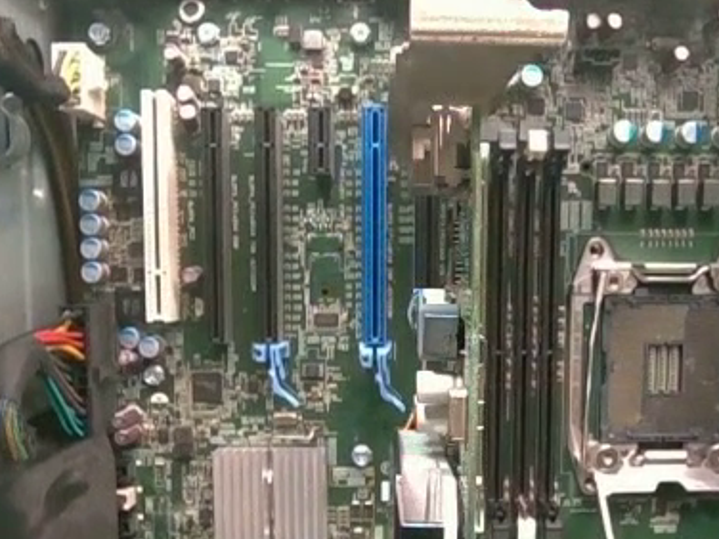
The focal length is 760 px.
what is distance of the motherboard seen at x=299, y=167 to the camera
Reply in plain English. The depth of the motherboard seen at x=299, y=167 is 30.0 cm.
From where this photo was taken, how far away is pixel x=513, y=146? Reply in plain English. The distance from the camera to pixel x=513, y=146 is 27.9 cm.
Depth reading at pixel x=253, y=421? Reply in plain English. The range from the camera to pixel x=253, y=421 is 29.9 cm.
camera to pixel x=106, y=62 distance pls
Reply in plain English. Pixel x=106, y=62 has a depth from the camera of 30.2 cm.
Tell me by how much pixel x=171, y=172 is farther from the camera than pixel x=6, y=467. Reply in plain English. The difference in camera distance, pixel x=171, y=172 minus pixel x=6, y=467, is 7.2 cm.
